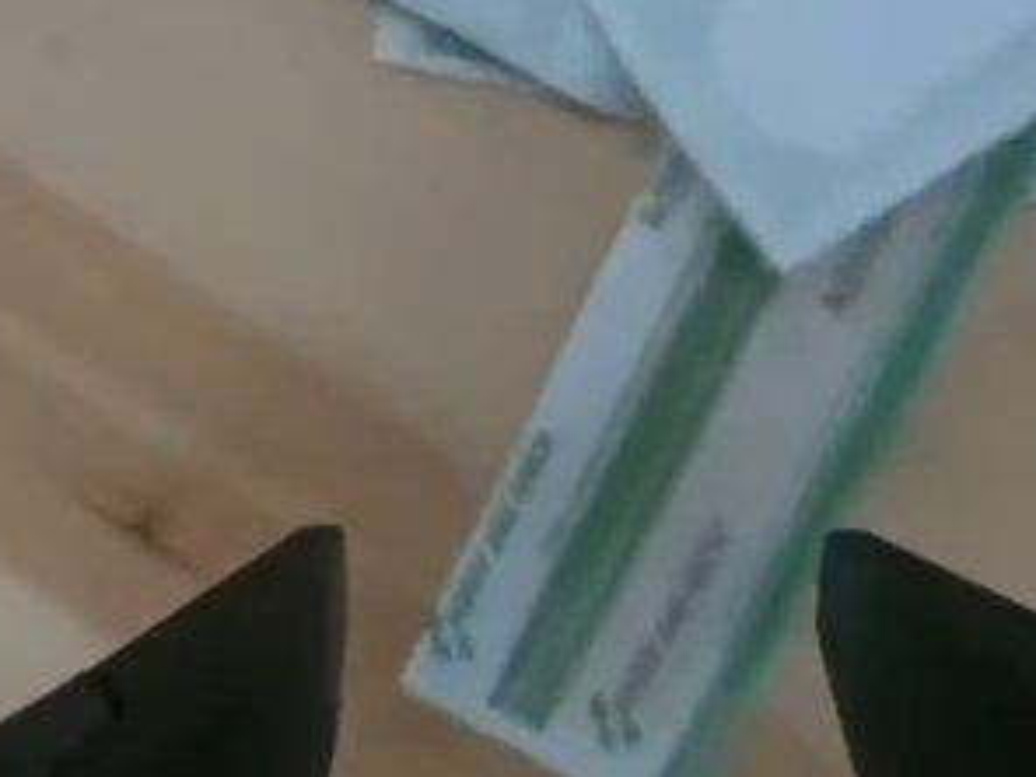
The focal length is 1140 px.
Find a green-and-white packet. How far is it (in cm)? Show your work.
Pixel: (736, 379)
Opposite edges: (572, 333), (861, 482)
Span in the image = √((861 − 572)² + (482 − 333)²) = 325 px
Physical span ≈ 3.4 cm
Depth = focal length × physical span / span in the image = 1140 × 3.4 / 325 = 11.9 cm
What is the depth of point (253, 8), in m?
0.115
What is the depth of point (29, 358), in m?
0.123
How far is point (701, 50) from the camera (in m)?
0.110
